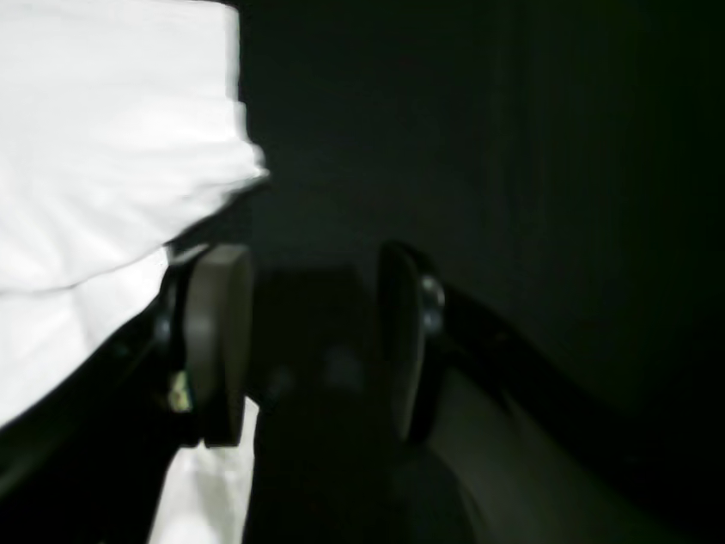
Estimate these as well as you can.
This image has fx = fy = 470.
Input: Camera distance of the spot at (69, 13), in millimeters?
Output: 244 mm or so.
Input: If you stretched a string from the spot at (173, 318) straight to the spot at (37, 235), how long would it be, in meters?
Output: About 0.158 m.
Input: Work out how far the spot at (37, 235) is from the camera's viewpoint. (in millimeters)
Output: 189 mm or so.
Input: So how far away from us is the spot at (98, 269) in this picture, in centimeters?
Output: Close to 19.7 cm.
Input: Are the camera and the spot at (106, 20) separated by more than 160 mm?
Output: yes
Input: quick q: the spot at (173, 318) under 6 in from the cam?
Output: yes
